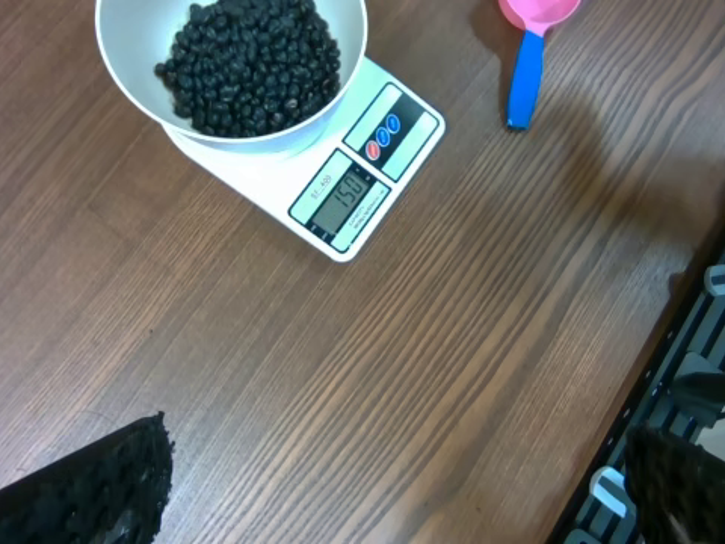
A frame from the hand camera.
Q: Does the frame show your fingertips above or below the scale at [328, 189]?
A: In the frame, the fingertips are below the scale at [328, 189].
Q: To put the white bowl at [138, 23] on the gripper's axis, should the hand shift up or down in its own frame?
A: Shift up.
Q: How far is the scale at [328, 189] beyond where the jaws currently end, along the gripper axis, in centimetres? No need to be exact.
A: Looks like 30 cm.
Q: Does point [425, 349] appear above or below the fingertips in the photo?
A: Point [425, 349] appears above the fingertips in the photo.
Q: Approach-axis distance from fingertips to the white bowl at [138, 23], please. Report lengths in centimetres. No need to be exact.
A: Something like 30 cm.
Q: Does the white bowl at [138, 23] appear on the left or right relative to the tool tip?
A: left
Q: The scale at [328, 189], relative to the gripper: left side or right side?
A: That's left.
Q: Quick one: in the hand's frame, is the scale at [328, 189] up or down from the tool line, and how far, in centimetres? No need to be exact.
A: The gripper should go 4 cm down.
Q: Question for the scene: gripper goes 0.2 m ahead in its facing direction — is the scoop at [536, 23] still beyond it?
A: yes
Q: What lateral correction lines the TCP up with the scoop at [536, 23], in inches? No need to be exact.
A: I'd say 4 in right.
